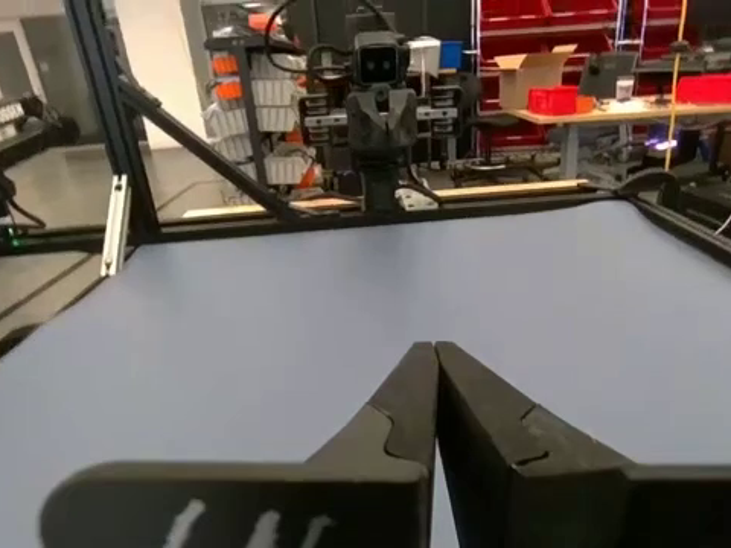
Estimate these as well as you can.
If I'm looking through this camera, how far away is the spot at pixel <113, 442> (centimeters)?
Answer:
34.4 centimeters
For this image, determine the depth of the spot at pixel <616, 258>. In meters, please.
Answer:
0.539 meters
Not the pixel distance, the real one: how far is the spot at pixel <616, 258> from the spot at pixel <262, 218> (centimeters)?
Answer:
47.8 centimeters
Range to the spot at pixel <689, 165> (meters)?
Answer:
3.415 meters
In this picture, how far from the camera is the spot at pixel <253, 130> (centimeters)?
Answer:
249.4 centimeters
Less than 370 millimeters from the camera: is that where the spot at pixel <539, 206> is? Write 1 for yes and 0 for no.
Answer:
0
